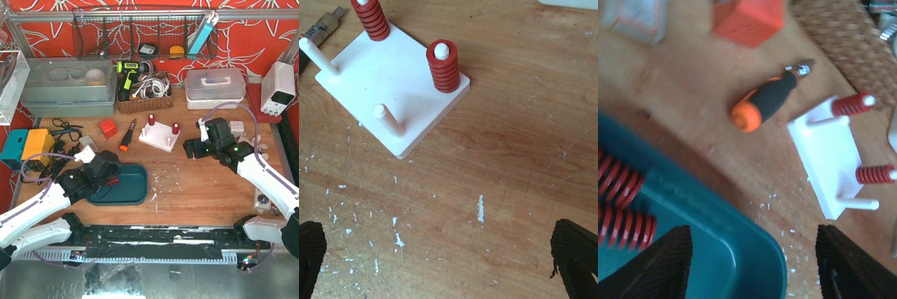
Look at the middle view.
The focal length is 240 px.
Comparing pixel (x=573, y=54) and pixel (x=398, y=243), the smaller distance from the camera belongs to pixel (x=398, y=243).
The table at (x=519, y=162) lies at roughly 10 in from the camera.
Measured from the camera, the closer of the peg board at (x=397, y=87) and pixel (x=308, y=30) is the peg board at (x=397, y=87).
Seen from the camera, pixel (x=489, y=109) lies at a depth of 11 in.
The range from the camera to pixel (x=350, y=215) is 10 in.
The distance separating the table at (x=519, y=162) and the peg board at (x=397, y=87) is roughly 6 in.
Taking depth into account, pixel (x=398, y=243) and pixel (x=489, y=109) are 7 in apart.
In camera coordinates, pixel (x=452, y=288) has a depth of 9 in.
